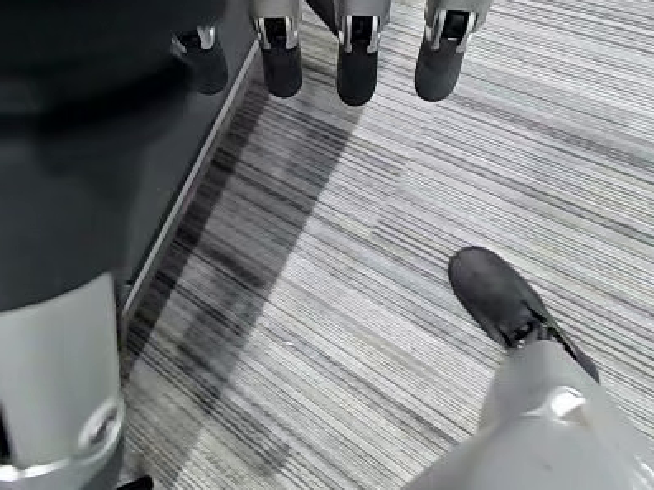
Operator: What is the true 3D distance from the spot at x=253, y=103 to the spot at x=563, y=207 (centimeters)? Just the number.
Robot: 40.6
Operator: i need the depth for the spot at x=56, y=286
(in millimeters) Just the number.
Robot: 70
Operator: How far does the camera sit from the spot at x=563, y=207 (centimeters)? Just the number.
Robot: 53.4
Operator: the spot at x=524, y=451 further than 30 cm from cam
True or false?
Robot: False.
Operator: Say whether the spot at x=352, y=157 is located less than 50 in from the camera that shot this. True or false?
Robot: True.
